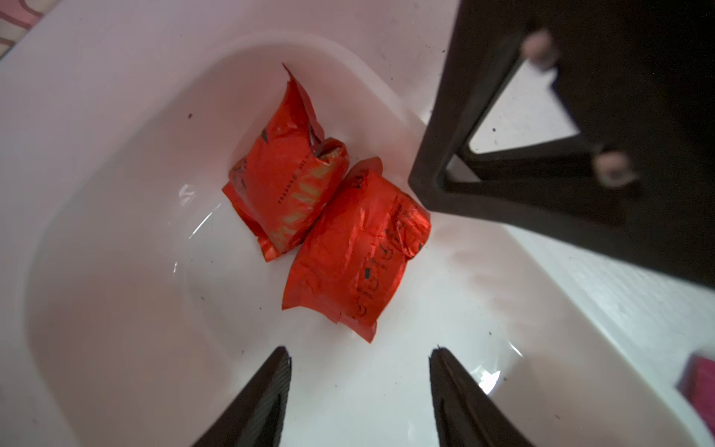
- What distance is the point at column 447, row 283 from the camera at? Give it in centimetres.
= 14.3
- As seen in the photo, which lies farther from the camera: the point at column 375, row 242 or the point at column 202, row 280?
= point at column 202, row 280
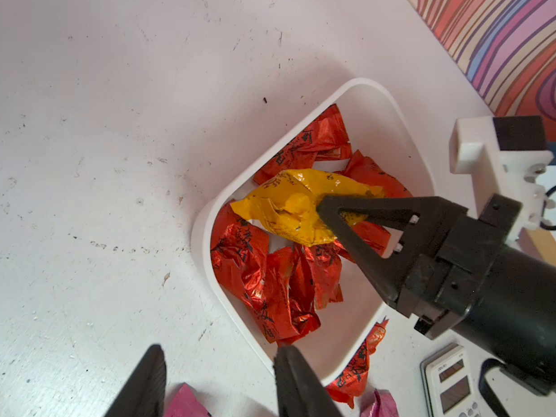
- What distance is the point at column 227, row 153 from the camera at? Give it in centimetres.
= 27.9
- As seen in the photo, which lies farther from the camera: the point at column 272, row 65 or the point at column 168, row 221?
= point at column 272, row 65
